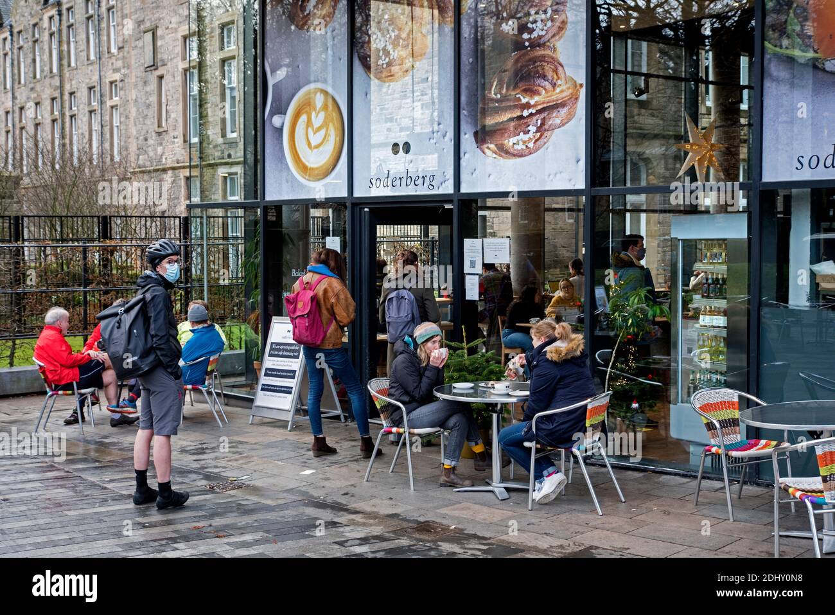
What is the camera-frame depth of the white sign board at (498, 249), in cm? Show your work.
Edges: (483, 251), (510, 251)
True size parallel to the image plane ~ 26.2 cm
Size in the image = 510 - 483 = 27 px
Focal length ~ 980 px
Distance = focal length * true size / size in the image = 980 * 26.2 / 27 = 951.0 cm
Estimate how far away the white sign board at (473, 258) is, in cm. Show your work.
Edges: (473, 238), (473, 274)
True size parallel to the image plane ~ 35.0 cm
Size in the image = 274 - 238 = 36 px
Distance = focal length * true size / size in the image = 980 * 35.0 / 36 = 952.8 cm
